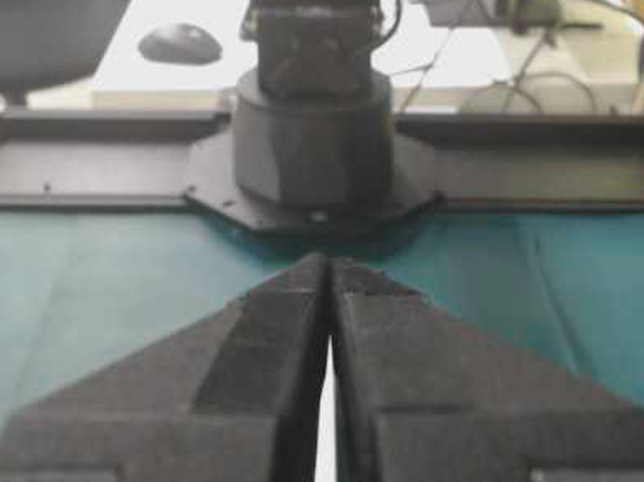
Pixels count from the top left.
> Where along the depth axis is point <5, 25>, counting from the camera?
(A) 177.7 centimeters
(B) 1563.8 centimeters
(C) 366.9 centimeters
(D) 757.5 centimeters
A
> Between point <501, 122> and point <542, 297>, which is nearer the lens?
(A) point <542, 297>
(B) point <501, 122>
A
> Which is the far one, point <468, 228> or point <109, 2>?
(A) point <109, 2>
(B) point <468, 228>
A
> Going by depth from the camera, is point <2, 316> the nearer one relative to point <578, 2>?
(A) No
(B) Yes
B
> Please compute the straight-line distance between point <5, 25> and point <578, 2>.
(A) 201.9 centimeters
(B) 94.7 centimeters
B
> What's the spatial distance between point <542, 297> and point <109, 2>?
(A) 145.8 centimeters
(B) 81.9 centimeters
A
